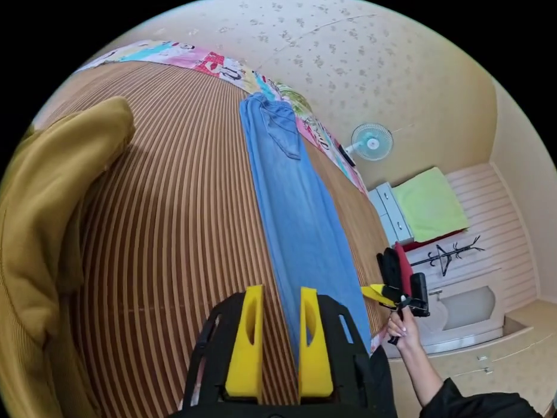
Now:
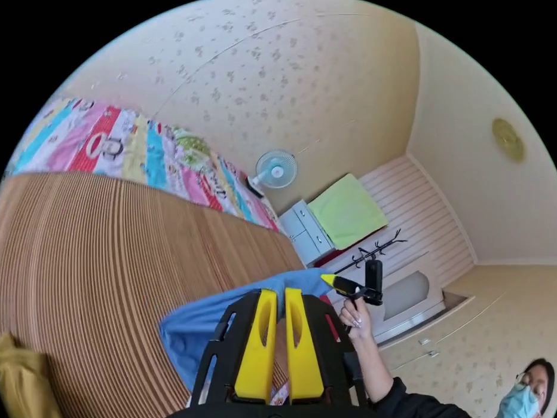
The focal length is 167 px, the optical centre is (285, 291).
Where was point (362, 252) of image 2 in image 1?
[439, 251]
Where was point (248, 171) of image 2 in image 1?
[343, 139]
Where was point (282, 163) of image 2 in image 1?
[378, 136]
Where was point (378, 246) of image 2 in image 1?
[455, 248]
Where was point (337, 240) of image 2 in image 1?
[417, 231]
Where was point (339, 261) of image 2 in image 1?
[415, 254]
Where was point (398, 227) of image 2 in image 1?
[477, 234]
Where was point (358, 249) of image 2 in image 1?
[436, 246]
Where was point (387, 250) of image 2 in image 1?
[464, 255]
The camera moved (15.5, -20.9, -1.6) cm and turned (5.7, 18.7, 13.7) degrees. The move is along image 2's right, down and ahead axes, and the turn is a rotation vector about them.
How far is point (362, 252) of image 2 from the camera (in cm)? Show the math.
In image 1: (439, 251)
Lens distortion: too large to triangulate
Depth ≈ 258.5 cm
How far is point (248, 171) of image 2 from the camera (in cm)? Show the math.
In image 1: (343, 139)
Lens distortion: too large to triangulate
Depth ≈ 152.3 cm
